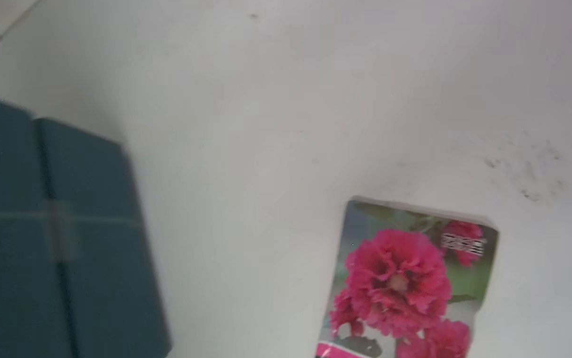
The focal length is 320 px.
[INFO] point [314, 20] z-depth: 28.8 centimetres
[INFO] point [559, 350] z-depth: 16.3 centimetres
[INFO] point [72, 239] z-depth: 26.3 centimetres
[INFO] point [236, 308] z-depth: 26.6 centimetres
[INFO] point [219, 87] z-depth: 32.0 centimetres
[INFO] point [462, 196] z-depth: 20.6 centimetres
